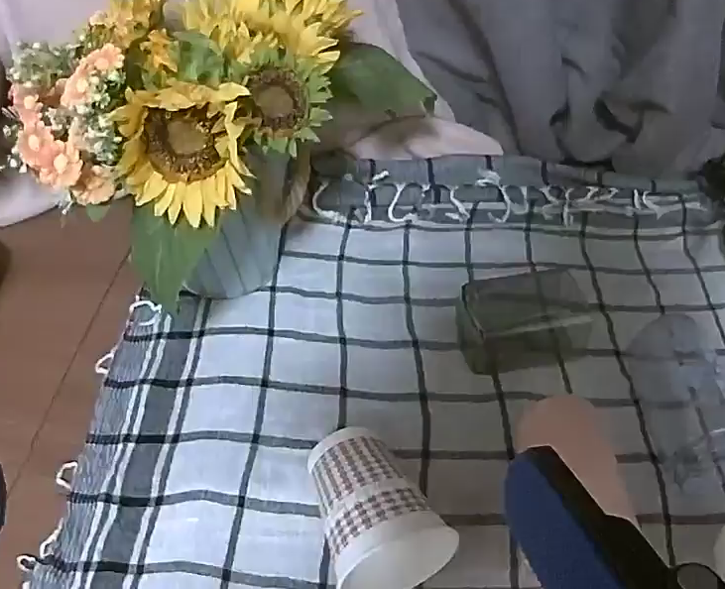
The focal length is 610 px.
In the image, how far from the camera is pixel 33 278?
0.568 meters

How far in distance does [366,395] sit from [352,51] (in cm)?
29.0

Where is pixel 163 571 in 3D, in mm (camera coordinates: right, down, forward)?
(-122, 181, 348)

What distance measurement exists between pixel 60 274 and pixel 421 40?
45.1 centimetres

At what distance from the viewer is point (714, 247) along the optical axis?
0.587m

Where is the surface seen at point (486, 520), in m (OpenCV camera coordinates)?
(0.087, 0.149, 0.383)

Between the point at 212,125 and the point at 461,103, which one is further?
the point at 461,103

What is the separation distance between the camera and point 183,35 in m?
0.357

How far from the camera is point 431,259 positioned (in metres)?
0.580

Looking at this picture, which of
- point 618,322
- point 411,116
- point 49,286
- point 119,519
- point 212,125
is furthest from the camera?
point 411,116

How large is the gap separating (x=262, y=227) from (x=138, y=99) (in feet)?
0.609

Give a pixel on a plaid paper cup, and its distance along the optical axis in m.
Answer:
(376,514), 0.320 m

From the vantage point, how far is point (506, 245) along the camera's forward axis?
59.0 cm

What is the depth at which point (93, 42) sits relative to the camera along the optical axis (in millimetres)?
348

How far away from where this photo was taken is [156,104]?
1.091 feet

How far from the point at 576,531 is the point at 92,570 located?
1.187 ft

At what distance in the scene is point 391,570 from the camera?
0.325 meters

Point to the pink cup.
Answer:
[569,439]

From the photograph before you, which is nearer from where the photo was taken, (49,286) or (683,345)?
(683,345)
